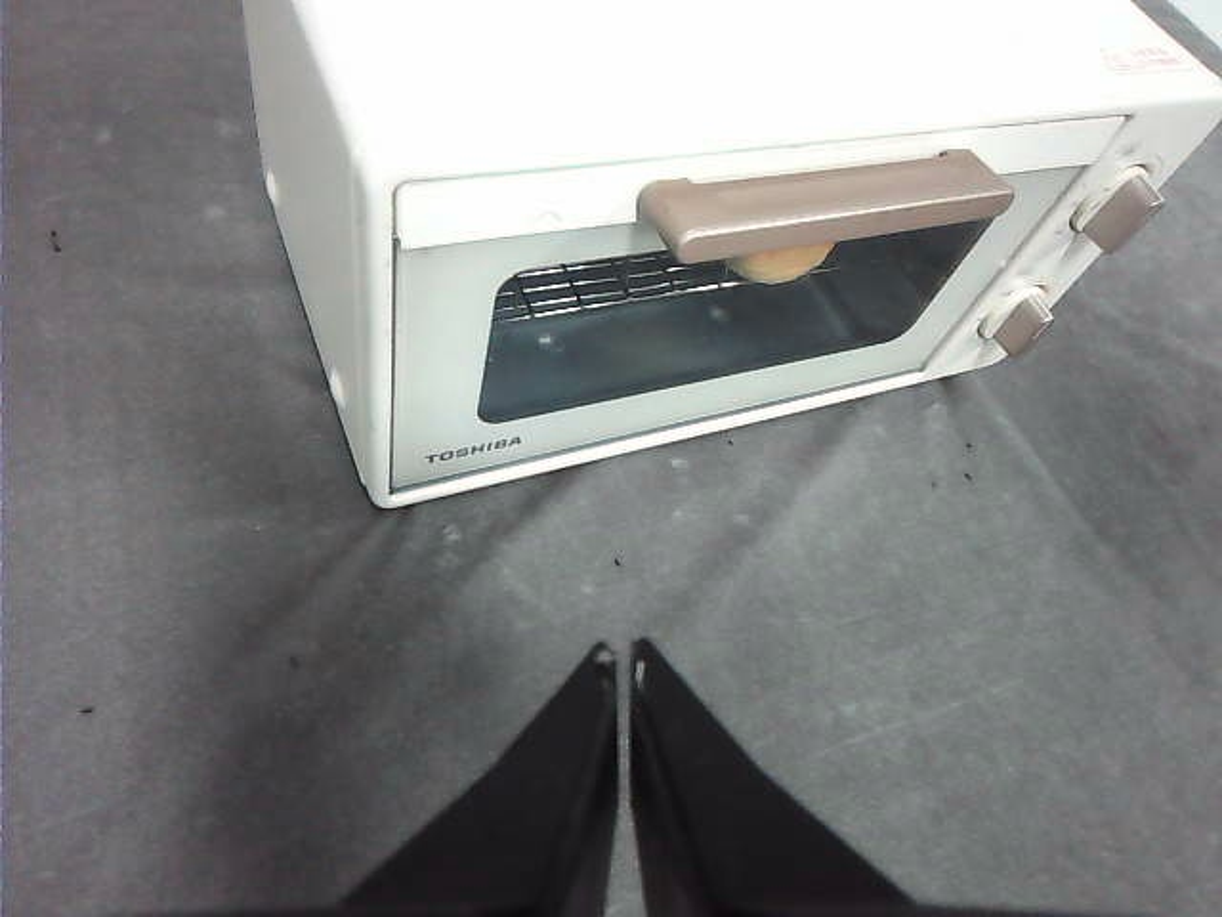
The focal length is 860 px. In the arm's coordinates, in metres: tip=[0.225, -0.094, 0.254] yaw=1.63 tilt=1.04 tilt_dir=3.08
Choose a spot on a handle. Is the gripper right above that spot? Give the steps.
Handle: pixel (711, 220)
Where the gripper would land: below the image
Gap right in the image ≈ 0.033 m
Gap up in the image ≈ 0.155 m
Image right, in the arm's axes = (cos(yaw), sin(yaw)) = (cos(1.63), sin(1.63)) = (-0.059, 0.998)
Image up, in the arm's axes = (-sin(yaw), cos(yaw)) = (-0.998, -0.059)
Move = gap right * image right + gap up * image up = 0.033 * (-0.059, 0.998) + 0.155 * (-0.998, -0.059) = (-0.157, 0.024) m
Target = tip + move = (0.225, -0.094) + (-0.157, 0.024) = (0.068, -0.070) m
Length of the move = sqrt((-0.157)^2 + 0.024^2) = 0.159 m
Lined up (within 0.02 m)? 0.159 >= 0.02, so no
